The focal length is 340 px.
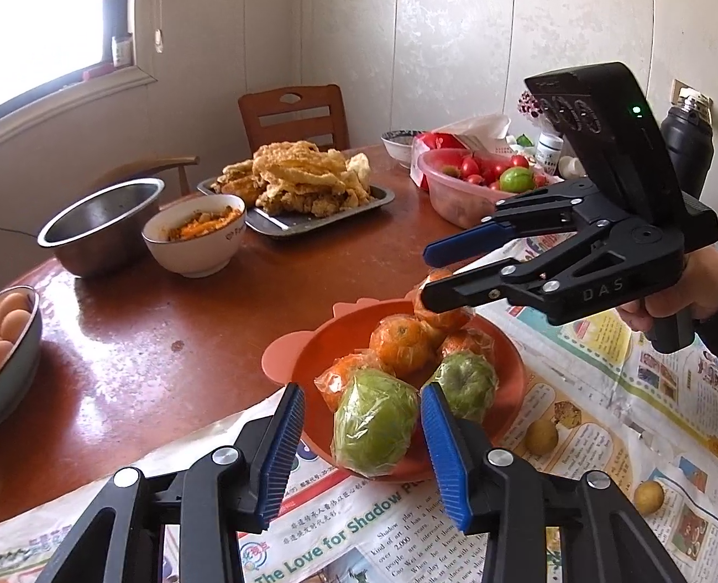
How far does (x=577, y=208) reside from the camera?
6.65 inches

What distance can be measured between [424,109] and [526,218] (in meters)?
0.964

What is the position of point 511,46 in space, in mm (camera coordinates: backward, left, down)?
(-693, -417, -690)

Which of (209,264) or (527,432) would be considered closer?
(527,432)

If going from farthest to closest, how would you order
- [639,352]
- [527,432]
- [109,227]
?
[109,227] → [639,352] → [527,432]

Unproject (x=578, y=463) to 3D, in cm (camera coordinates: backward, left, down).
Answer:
(-16.8, -14.5, 11.1)

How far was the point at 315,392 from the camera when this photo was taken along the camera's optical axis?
0.201 m

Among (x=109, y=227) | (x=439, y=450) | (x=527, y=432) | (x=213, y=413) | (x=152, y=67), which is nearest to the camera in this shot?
(x=439, y=450)

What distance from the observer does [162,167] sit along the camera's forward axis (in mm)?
926

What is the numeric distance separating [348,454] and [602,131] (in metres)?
0.184

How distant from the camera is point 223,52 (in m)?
0.930

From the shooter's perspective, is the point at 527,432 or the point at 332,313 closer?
the point at 527,432

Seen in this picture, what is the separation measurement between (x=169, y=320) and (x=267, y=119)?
3.331 feet

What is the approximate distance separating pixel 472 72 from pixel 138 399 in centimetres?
107.2

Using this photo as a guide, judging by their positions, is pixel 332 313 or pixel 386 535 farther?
pixel 332 313

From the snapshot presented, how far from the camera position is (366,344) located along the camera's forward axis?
9.69 inches

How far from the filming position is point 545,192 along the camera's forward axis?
0.686ft

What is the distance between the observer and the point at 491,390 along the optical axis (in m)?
0.162

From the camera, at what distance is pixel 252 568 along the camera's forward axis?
0.400ft

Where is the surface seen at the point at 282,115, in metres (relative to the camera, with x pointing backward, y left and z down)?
(-1.082, 0.273, -0.630)

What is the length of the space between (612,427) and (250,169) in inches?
22.04

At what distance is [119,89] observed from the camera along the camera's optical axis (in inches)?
28.49

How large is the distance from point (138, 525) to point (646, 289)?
0.641ft
